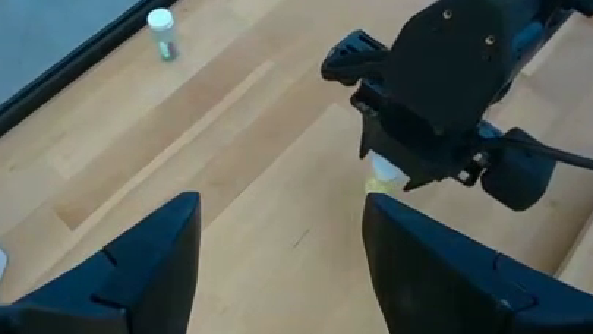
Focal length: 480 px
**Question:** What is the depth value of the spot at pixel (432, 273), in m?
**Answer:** 0.079 meters

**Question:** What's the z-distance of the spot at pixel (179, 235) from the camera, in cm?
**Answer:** 8.3 centimeters

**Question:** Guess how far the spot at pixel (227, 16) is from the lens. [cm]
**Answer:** 57.6 centimeters

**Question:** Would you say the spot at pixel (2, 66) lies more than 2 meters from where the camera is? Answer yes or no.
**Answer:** no

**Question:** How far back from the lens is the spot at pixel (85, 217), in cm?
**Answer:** 45.9 centimeters

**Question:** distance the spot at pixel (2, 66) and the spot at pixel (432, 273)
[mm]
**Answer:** 1856 millimeters

